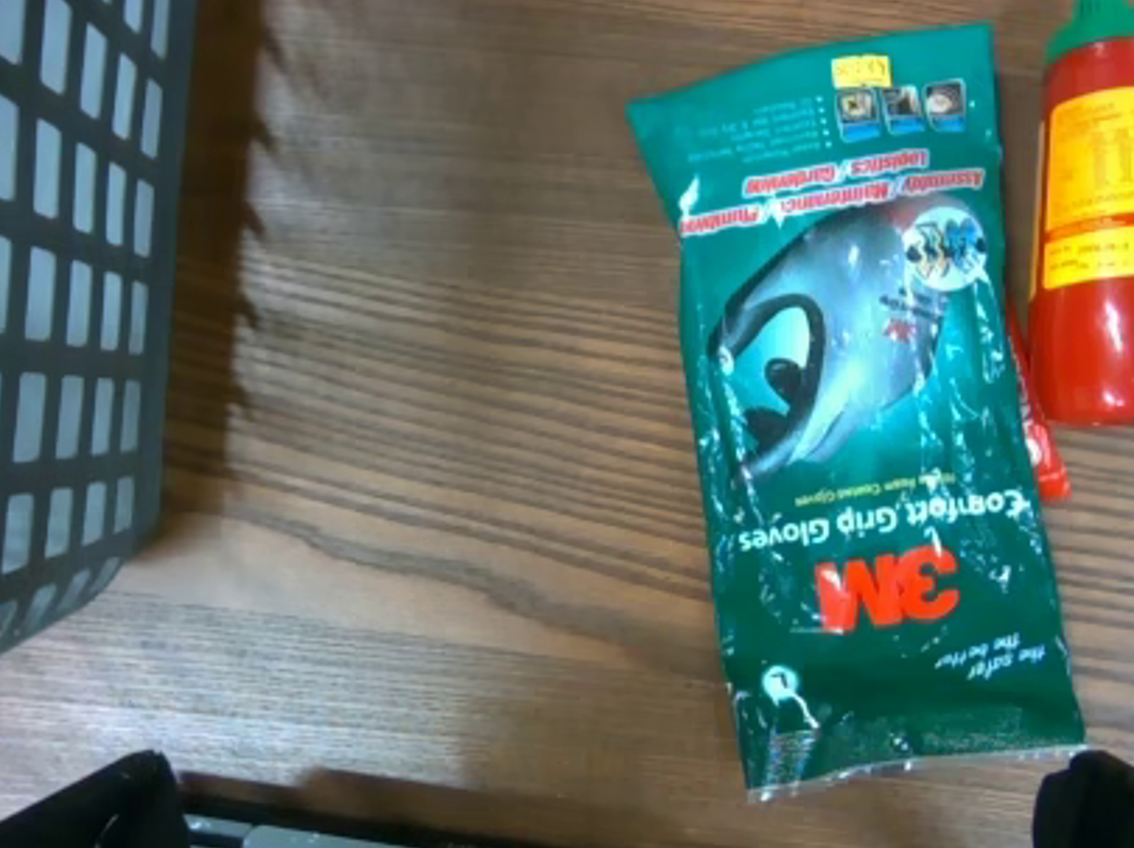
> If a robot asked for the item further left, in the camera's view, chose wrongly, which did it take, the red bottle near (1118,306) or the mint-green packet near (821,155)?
The red bottle
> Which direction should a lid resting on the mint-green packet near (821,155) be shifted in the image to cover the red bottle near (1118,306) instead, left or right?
Right
